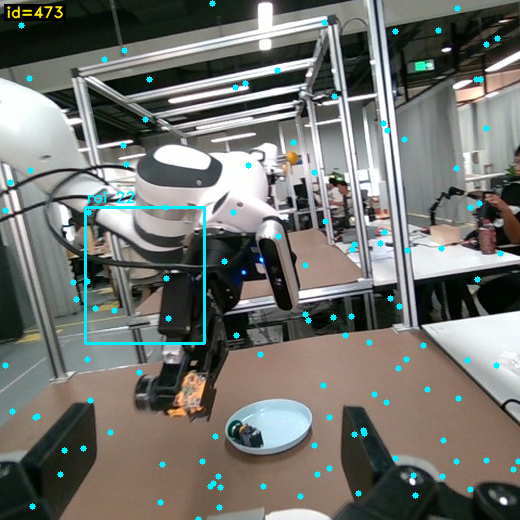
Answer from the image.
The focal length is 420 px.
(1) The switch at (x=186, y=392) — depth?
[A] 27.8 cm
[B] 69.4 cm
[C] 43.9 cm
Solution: C
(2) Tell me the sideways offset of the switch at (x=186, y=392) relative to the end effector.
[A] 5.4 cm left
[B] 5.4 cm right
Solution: A
